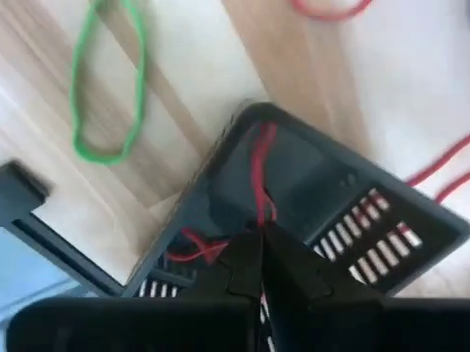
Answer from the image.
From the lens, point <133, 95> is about 142 mm away.
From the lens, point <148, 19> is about 125 mm away.
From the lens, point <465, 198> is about 195 mm away.
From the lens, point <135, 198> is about 173 mm away.
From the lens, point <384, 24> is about 134 mm away.
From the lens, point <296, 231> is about 194 mm away.
